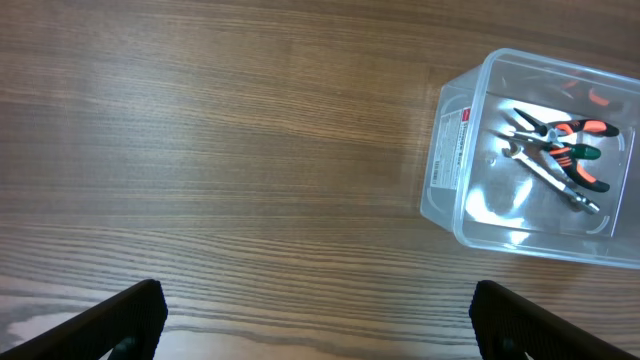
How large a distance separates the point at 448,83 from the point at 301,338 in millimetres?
347

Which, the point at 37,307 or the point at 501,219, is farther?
the point at 501,219

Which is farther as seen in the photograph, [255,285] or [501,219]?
[501,219]

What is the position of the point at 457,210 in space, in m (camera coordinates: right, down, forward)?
(0.125, 0.027, 0.296)

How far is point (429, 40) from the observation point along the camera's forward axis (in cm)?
37.9

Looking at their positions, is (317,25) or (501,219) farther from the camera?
(501,219)

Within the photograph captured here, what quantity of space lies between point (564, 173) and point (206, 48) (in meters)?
0.466

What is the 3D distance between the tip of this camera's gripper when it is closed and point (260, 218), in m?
0.277

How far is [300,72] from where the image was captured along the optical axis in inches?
14.12

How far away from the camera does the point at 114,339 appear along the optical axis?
7.3 cm

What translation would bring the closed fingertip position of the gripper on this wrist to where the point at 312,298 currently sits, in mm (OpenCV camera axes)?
(-9, 104, 286)

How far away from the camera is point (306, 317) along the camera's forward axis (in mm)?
382

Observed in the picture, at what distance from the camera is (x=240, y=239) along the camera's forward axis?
1.190 ft

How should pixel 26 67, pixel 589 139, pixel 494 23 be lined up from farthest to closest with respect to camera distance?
pixel 589 139 → pixel 494 23 → pixel 26 67

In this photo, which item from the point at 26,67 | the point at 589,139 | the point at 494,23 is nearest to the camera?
the point at 26,67

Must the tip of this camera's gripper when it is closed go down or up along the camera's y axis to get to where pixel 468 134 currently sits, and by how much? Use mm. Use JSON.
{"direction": "up", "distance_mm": 77}

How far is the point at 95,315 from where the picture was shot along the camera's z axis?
7.0cm

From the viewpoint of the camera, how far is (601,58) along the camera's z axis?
41.8 centimetres

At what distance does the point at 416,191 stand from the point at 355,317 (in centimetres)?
16.9

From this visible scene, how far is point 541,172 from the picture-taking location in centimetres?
41.7

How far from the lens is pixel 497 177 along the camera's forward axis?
16.04 inches

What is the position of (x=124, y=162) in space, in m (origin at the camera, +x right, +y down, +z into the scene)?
(-0.205, -0.020, 0.338)

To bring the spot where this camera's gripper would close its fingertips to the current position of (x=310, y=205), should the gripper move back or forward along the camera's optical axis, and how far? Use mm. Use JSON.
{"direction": "forward", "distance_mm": 277}

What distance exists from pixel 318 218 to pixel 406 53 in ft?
0.712

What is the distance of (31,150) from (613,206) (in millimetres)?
704

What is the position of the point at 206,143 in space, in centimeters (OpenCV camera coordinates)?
(-12.3, -4.1, 34.9)

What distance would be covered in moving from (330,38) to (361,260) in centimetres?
25.8
